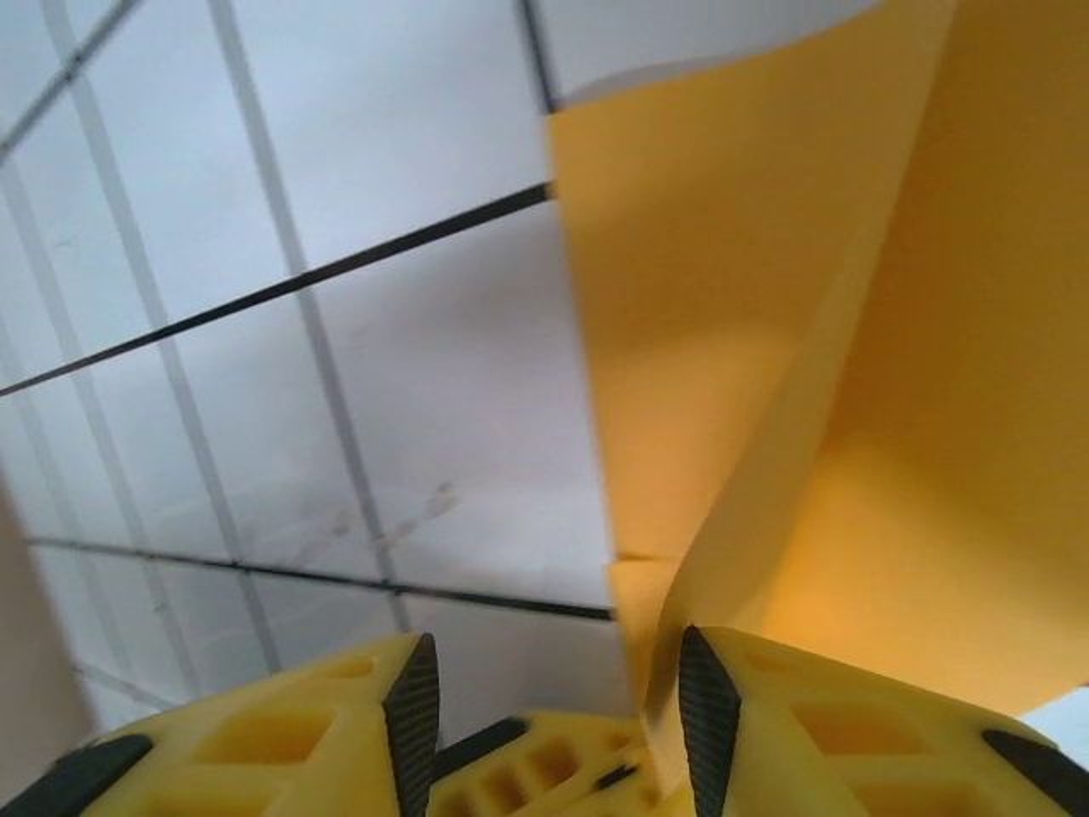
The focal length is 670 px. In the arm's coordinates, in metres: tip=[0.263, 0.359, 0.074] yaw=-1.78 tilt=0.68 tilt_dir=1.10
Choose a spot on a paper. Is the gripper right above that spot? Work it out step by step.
Paper: at (819, 394)
Spot straight below the gripper: (727, 517)
Offset right in the picture ~ 0.015 m
Offset up in the picture ~ 0.028 m
Picture right, in the arm's axes = (cos(yaw), sin(yaw)) = (cos(-1.78), sin(-1.78)) = (-0.208, -0.978)
Picture up, in the arm's axes = (-sin(yaw), cos(yaw)) = (0.978, -0.208)
Move = offset right * picture right + offset up * picture up = 0.015 * (-0.208, -0.978) + 0.028 * (0.978, -0.208) = (0.024, -0.020) m
Target = tip + move = (0.263, 0.359) + (0.024, -0.020) = (0.287, 0.339) m
Length of the move = sqrt(0.024**2 + (-0.020)**2) = 0.031 m
Lined up (within 0.02 m)? 0.031 >= 0.02, so no
